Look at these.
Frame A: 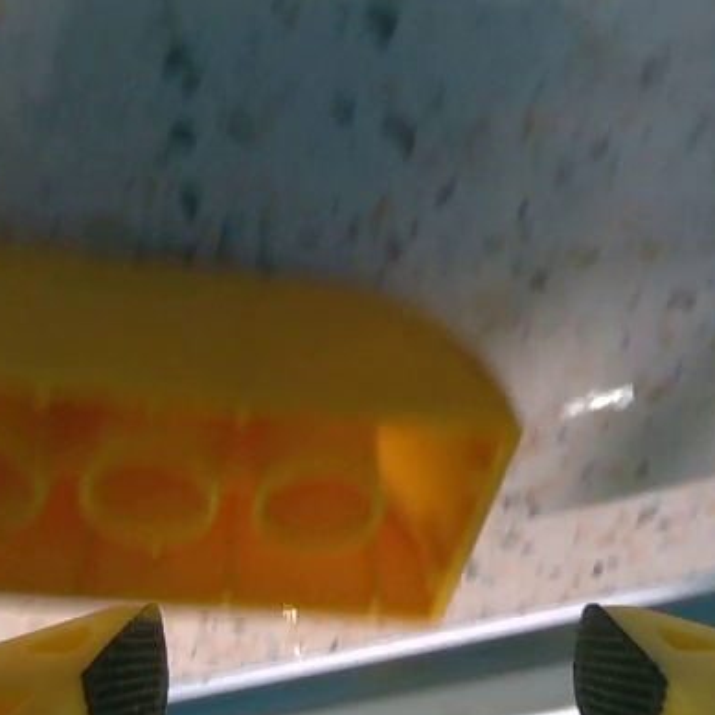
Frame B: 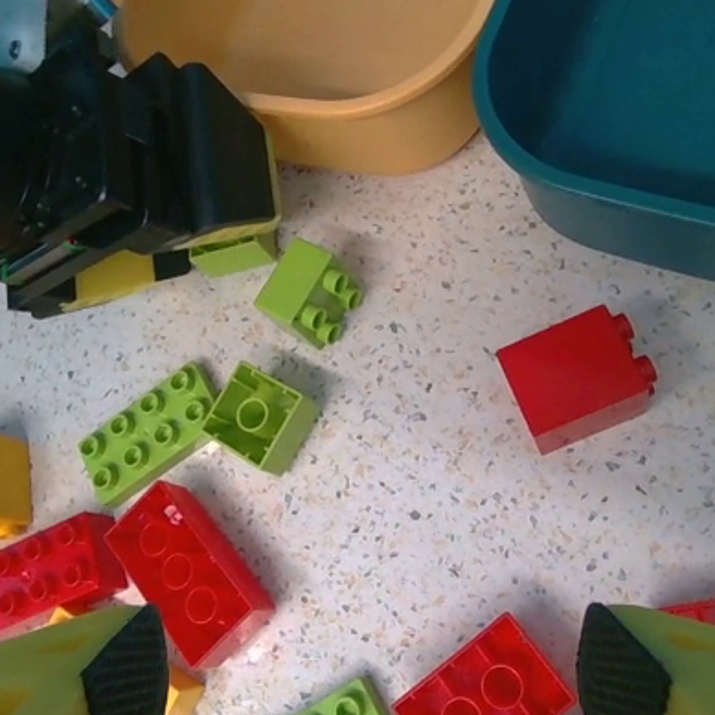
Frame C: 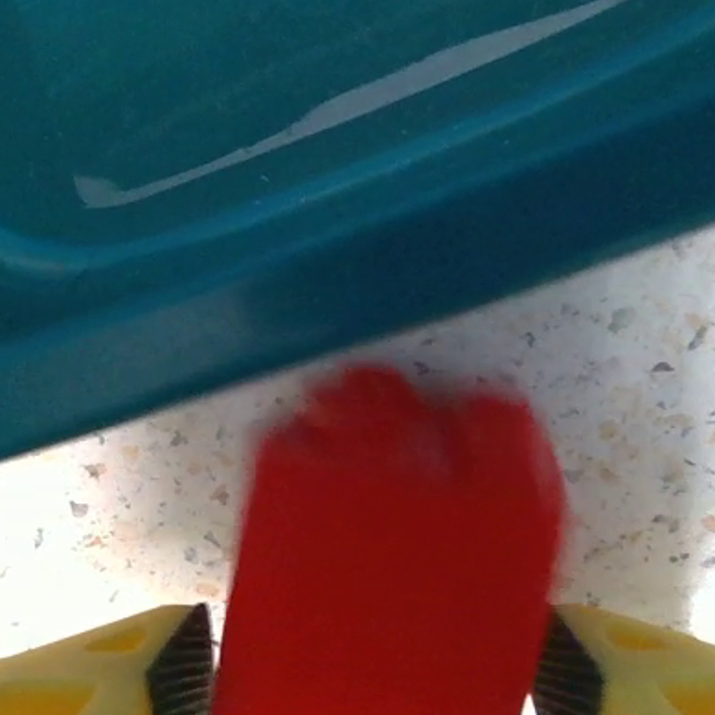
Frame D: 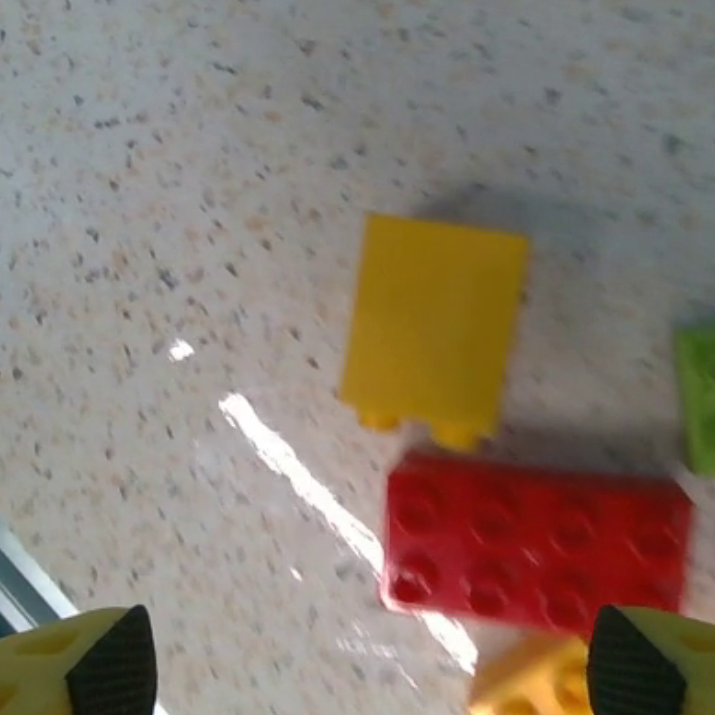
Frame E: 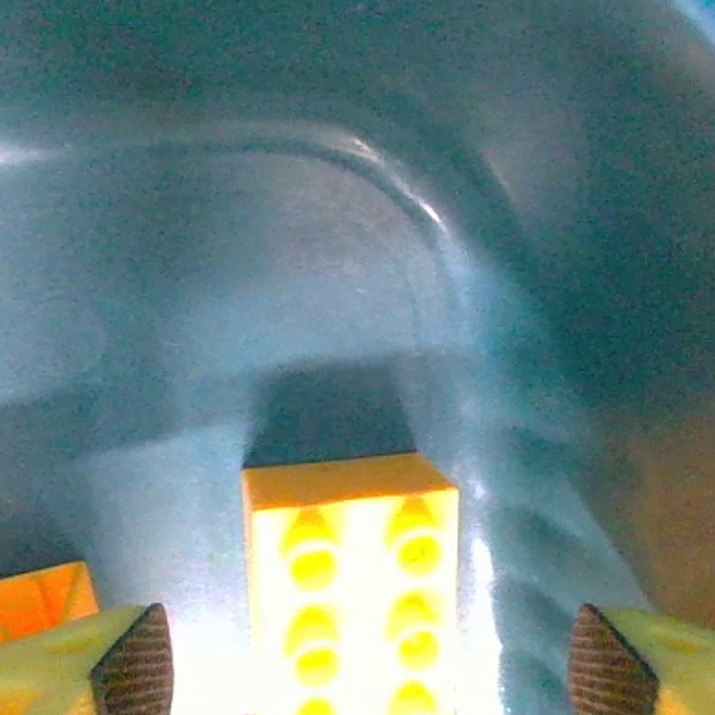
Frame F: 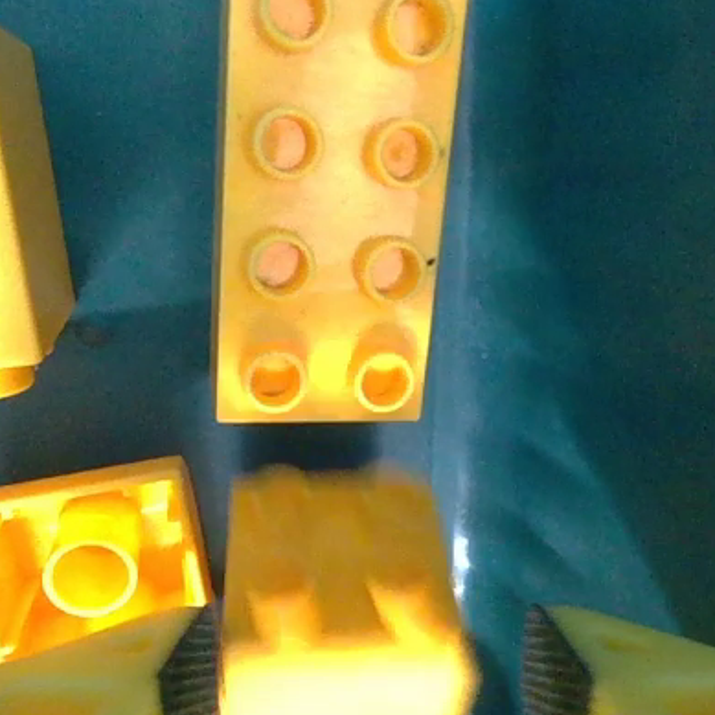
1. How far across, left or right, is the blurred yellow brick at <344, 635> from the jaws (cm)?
left by 0.3 centimetres
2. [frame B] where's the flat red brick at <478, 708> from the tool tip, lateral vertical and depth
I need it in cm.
right by 3.4 centimetres, down by 11.4 centimetres, forward by 8.1 centimetres
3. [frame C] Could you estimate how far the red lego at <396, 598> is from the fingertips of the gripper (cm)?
approx. 1.4 centimetres
